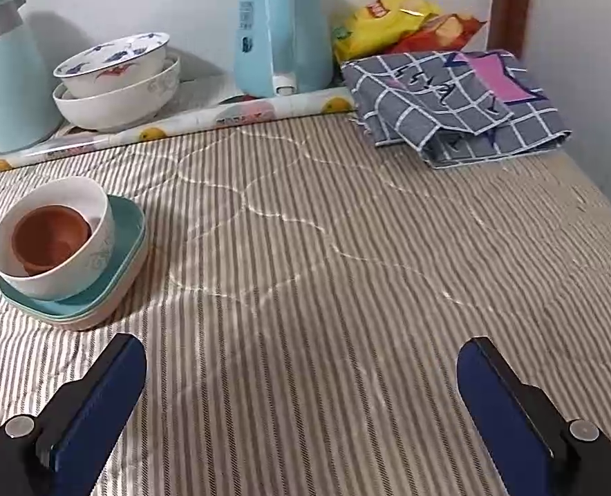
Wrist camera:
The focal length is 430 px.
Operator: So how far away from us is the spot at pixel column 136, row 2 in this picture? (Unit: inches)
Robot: 21.9
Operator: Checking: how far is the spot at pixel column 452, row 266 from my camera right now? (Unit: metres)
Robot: 0.366
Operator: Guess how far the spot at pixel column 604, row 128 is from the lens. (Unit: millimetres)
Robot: 518
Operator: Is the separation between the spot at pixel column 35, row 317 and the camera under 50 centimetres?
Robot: Yep
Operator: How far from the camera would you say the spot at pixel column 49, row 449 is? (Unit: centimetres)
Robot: 6.6
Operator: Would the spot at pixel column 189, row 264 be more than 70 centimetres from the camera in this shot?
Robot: Nope
